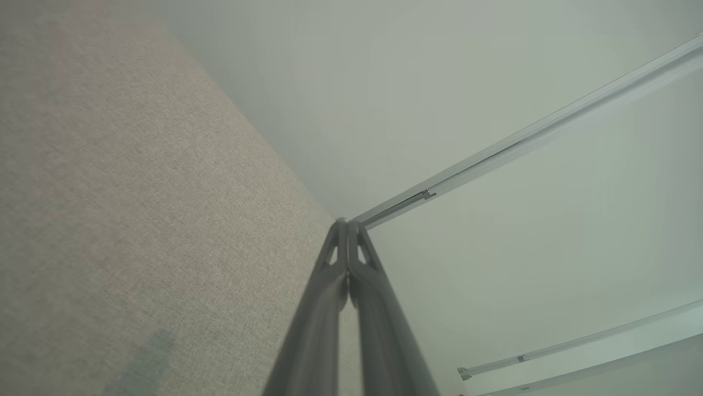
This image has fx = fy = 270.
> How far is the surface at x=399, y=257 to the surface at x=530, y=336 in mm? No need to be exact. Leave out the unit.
714
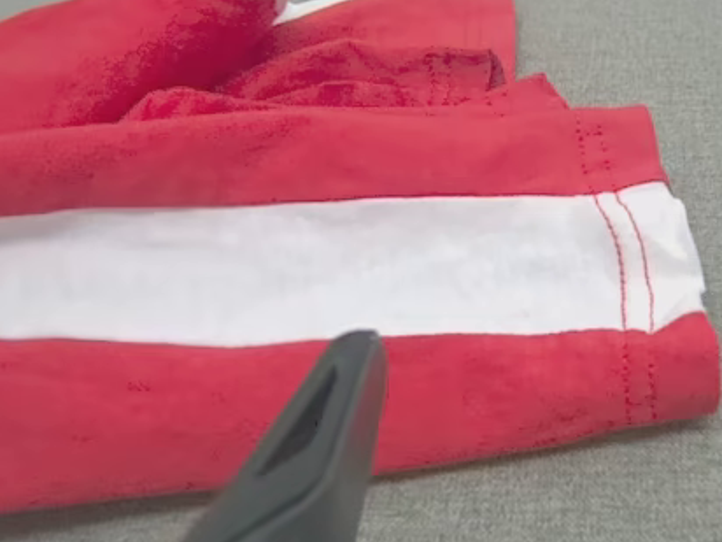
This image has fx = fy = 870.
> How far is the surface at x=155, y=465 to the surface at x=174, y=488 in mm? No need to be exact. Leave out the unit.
6
